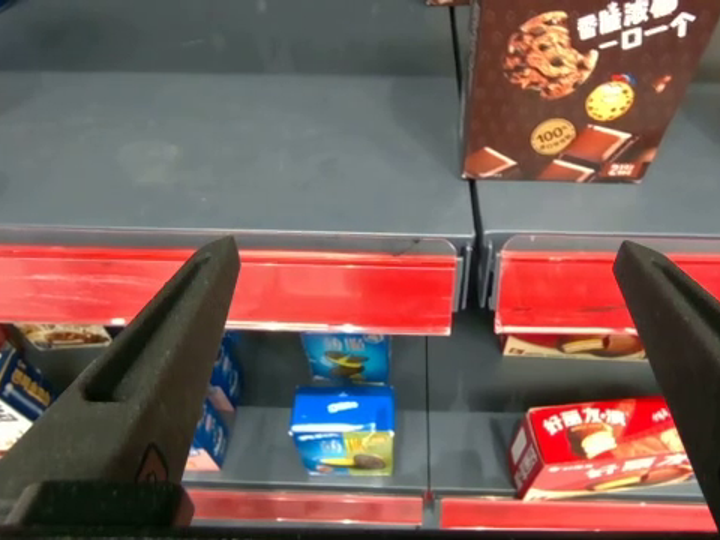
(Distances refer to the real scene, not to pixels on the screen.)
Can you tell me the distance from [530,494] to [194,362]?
48.9 cm

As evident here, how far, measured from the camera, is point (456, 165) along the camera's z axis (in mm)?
247

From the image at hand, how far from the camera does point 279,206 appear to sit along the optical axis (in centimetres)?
23.9

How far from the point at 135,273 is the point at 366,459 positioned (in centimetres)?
36.8

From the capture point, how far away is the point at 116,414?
74 millimetres

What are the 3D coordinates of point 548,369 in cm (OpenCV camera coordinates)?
(23.9, 12.6, 60.3)

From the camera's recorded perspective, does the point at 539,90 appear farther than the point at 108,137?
No

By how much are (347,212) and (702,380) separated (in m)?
0.169

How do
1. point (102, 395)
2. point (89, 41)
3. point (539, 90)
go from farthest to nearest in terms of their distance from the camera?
point (89, 41)
point (539, 90)
point (102, 395)

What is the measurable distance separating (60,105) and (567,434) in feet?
1.566

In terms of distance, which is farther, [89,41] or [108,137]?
[89,41]

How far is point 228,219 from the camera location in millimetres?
236

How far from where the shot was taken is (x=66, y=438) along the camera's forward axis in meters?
0.070

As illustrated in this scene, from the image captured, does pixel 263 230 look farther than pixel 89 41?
No

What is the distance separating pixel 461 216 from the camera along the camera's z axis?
22.4 cm

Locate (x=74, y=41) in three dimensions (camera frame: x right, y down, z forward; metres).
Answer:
(-0.201, -0.162, 0.359)

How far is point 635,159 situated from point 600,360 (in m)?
0.461

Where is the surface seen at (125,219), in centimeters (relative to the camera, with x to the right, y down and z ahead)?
(-11.1, -2.4, 24.0)

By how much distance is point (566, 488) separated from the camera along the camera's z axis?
475mm

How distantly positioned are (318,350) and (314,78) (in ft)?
1.078

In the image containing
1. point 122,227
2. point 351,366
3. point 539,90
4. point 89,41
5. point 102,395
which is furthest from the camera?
point 351,366

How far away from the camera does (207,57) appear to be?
333 mm

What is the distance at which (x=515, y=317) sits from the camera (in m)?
0.222
